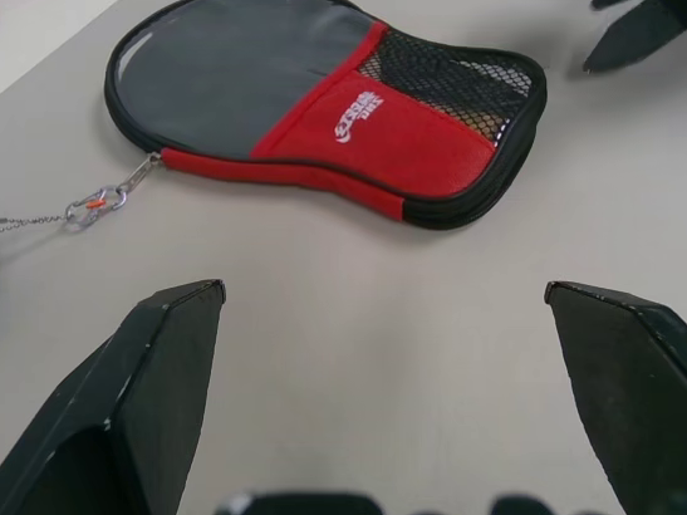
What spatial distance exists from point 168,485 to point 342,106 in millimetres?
228

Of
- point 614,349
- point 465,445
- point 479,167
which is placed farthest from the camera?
point 479,167

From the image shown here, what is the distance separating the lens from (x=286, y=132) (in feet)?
0.86

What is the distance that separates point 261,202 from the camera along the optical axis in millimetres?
251

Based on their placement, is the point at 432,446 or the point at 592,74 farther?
the point at 592,74

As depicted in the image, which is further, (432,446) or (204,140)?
(204,140)

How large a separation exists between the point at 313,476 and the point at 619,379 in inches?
4.52

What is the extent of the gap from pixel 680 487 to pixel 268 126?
244 mm

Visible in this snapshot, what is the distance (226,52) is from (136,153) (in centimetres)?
9.1

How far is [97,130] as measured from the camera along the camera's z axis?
11.50 inches

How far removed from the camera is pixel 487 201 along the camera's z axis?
23.6cm

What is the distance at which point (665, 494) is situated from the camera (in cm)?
6.6

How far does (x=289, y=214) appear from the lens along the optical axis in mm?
246

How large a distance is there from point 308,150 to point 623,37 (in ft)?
0.59

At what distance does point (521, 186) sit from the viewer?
245 mm

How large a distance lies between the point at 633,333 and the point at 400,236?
0.16 m

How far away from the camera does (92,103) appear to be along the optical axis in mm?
309

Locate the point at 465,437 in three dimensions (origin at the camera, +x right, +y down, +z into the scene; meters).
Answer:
(0.042, 0.062, 0.170)

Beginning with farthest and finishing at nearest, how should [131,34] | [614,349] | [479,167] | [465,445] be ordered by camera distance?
1. [131,34]
2. [479,167]
3. [465,445]
4. [614,349]

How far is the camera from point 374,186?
234mm

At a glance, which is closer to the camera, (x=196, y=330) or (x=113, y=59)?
(x=196, y=330)

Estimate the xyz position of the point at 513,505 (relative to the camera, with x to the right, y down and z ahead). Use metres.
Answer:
(0.020, 0.029, 0.058)

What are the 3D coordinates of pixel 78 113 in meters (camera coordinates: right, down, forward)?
(-0.164, -0.089, 0.305)
